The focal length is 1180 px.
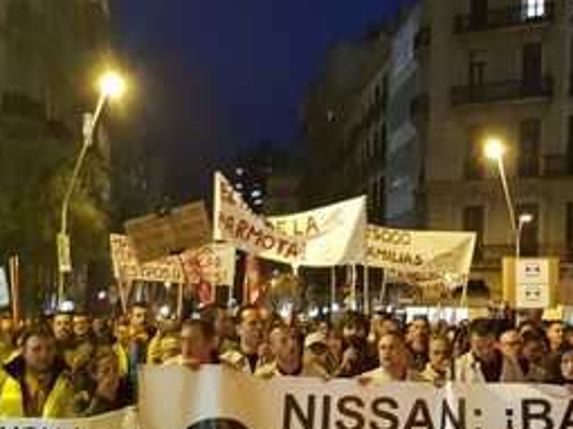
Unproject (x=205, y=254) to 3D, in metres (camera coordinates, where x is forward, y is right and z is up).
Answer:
(20.16, -1.34, -0.69)

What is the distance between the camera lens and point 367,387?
727 centimetres

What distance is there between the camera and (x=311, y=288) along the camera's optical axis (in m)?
67.9

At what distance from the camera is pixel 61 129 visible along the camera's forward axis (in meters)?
56.4

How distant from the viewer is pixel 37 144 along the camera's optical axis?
133 feet

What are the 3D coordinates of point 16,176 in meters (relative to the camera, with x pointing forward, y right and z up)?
(37.37, -8.15, 1.12)

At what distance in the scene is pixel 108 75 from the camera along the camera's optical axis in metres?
23.9

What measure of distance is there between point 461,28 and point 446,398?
156 ft

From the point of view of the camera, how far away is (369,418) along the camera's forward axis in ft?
23.7

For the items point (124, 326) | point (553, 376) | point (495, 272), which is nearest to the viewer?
point (553, 376)

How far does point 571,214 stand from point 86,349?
42.0 m

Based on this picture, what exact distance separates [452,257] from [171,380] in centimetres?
947

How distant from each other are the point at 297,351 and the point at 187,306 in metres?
16.4

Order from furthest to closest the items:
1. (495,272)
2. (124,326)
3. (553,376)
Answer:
(495,272) > (124,326) > (553,376)

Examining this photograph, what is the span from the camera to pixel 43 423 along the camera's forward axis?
707 cm

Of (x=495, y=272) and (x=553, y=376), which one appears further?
(x=495, y=272)

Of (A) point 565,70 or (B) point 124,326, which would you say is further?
(A) point 565,70

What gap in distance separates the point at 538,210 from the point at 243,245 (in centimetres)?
3985

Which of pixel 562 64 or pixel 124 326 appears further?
pixel 562 64

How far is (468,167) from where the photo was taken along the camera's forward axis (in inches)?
2078

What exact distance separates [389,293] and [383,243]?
3345 cm

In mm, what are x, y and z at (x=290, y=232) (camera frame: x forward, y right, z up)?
(12859, 55, -197)

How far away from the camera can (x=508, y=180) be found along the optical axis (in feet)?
168
